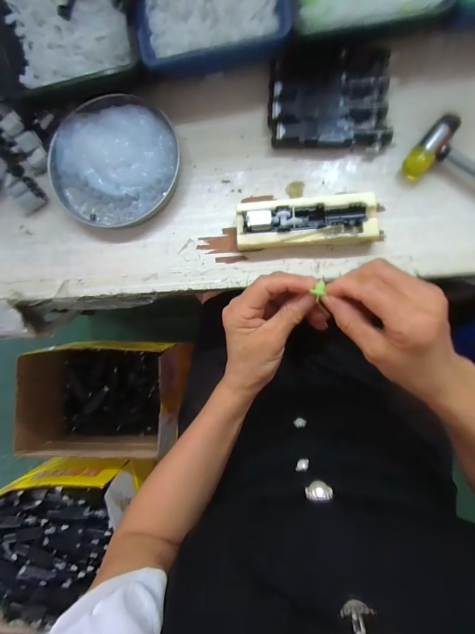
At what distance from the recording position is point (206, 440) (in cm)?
27.9

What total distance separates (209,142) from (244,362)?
253 mm

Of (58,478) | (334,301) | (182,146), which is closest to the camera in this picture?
(334,301)

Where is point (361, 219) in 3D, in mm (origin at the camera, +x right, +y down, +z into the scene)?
(122, -96, 305)

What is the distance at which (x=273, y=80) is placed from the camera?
32.3 cm

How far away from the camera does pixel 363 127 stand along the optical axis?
31.3 cm

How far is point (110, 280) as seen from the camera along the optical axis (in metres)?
0.348

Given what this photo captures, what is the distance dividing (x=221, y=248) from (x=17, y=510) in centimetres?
68.0

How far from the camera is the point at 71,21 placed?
0.323 meters

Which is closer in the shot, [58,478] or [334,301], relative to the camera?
[334,301]

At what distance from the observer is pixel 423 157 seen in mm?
306

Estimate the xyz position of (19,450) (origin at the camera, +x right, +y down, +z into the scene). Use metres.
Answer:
(-0.459, 0.280, 0.654)

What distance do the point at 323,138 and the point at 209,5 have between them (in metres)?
0.167

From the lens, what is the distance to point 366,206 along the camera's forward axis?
0.996ft

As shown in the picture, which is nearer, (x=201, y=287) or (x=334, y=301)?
(x=334, y=301)

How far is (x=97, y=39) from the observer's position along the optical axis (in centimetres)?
32.6

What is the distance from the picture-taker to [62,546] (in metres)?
0.597

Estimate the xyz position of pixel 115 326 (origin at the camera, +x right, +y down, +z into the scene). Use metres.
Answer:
(-0.412, 0.033, 1.047)

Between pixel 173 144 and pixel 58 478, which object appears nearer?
pixel 173 144

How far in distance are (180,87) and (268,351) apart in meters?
0.316

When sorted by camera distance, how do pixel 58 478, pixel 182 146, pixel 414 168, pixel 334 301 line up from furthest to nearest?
pixel 58 478
pixel 182 146
pixel 414 168
pixel 334 301

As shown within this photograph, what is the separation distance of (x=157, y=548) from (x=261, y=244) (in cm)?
29.3

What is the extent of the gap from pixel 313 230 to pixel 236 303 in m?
0.123
